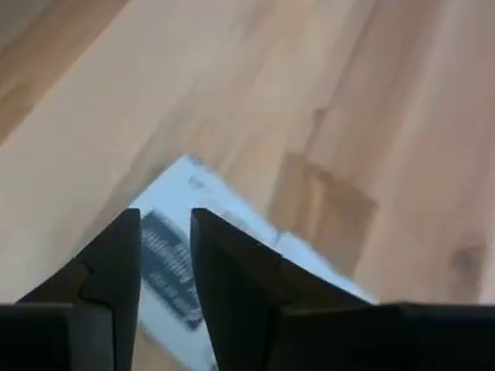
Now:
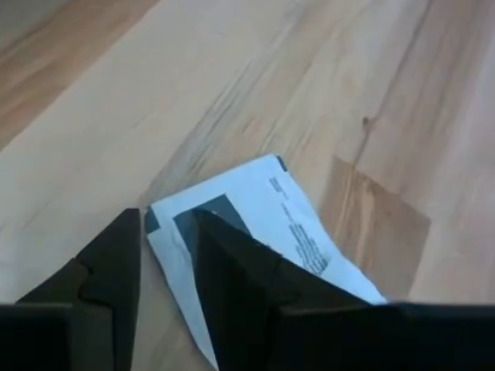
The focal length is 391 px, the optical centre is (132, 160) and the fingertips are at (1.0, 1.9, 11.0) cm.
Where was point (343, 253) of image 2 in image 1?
[293, 240]
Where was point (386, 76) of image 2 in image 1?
[338, 66]
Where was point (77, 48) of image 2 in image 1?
[42, 68]
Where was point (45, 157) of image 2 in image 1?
[19, 172]
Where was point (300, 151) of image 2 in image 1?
[253, 147]
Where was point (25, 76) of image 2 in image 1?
out of view
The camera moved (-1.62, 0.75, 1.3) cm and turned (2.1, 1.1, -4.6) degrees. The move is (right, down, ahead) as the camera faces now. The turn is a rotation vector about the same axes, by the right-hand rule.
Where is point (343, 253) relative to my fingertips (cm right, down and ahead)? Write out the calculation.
Same point in image 1: (293, 240)
Lens distortion: small
Without the rotation = (293, 240) rotated by (-2.1, -1.1, 4.6) degrees = (278, 267)
Shift in x = 278 - 343 = -65 px
Pixels from centre = 278 - 132 = 146 px
Depth = (focal length * move right - pixels from centre * move ahead) / shift = (391 * (-1.62) - 146 * 1.3) / (-65) = (-633.42 - 189.8) / (-65) = -823.22 / (-65) = 12.7 cm
Right of the camera = (x - centre x) * depth / focal length = (343 - 132) * 12.7 / 391 = 6.9 cm
Down from the camera = (y - centre y) * depth / focal length = (253 - 160) * 12.7 / 391 = 3.0 cm
From the fingertips = (right, down, depth) - fingertips = (6.9, 3.0, 12.7) - (1.0, 1.9, 11.0) = (5.9, 1.1, 1.7) cm
Between the fingers? no
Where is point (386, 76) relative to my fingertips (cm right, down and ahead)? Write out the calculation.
Same point in image 1: (338, 66)
Lens distortion: small
Without the rotation = (338, 66) rotated by (-2.1, -1.1, 4.6) degrees = (333, 98)
Shift in x = 333 - 386 = -53 px
Pixels from centre = 333 - 132 = 201 px
Depth = (focal length * move right - pixels from centre * move ahead) / shift = (391 * (-1.62) - 201 * 1.3) / (-53) = (-633.42 - 261.3) / (-53) = -894.72 / (-53) = 16.9 cm
Right of the camera = (x - centre x) * depth / focal length = (386 - 132) * 16.9 / 391 = 11.0 cm
Down from the camera = (y - centre y) * depth / focal length = (76 - 160) * 16.9 / 391 = -3.6 cm
From the fingertips = (right, down, depth) - fingertips = (11.0, -3.6, 16.9) - (1.0, 1.9, 11.0) = (10.0, -5.5, 5.9) cm
Between the fingers? no
